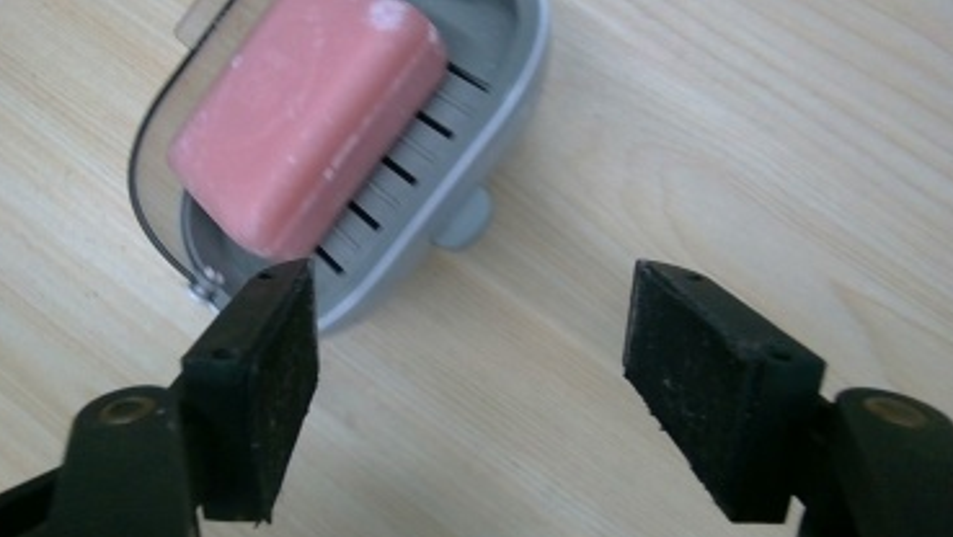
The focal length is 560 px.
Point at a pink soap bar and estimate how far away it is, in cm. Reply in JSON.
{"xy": [329, 78], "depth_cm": 14.8}
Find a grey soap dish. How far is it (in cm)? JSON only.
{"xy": [419, 207], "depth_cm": 16.1}
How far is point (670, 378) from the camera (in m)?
0.087
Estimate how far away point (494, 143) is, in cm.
16.4
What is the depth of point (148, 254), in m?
0.216
